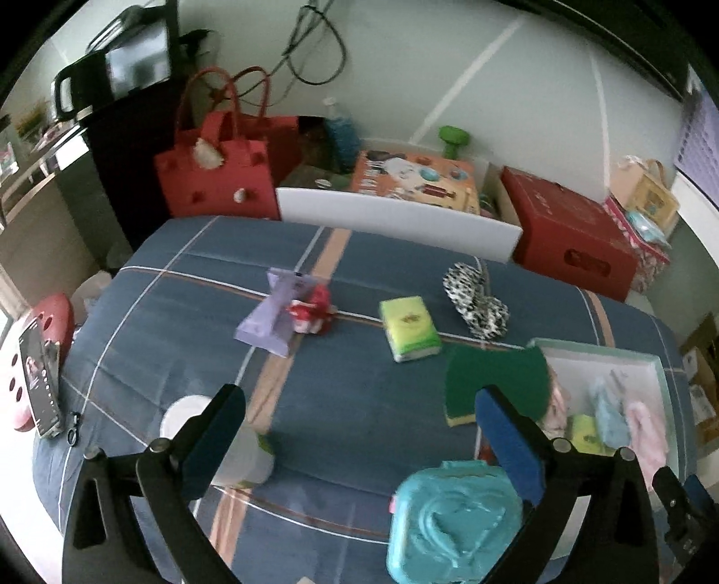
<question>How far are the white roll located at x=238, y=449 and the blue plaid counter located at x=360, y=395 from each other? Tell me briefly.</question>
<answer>Estimated: 12.9 centimeters.</answer>
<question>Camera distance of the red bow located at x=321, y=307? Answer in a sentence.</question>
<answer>It's about 27.5 centimeters away.</answer>
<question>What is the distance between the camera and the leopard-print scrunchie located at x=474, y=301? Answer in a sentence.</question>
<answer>The camera is 28.5 centimeters from the leopard-print scrunchie located at x=474, y=301.</answer>
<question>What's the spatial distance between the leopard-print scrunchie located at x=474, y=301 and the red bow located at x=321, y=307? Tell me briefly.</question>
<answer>Around 16.6 centimeters, point to point.</answer>
